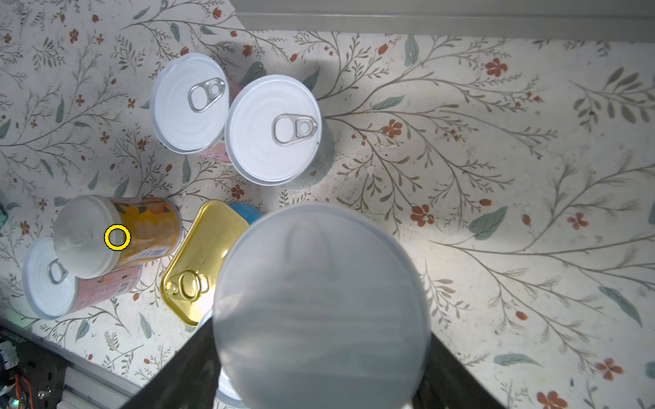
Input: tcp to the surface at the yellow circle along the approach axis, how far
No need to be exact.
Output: 4 inches
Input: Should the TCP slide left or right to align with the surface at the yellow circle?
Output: left
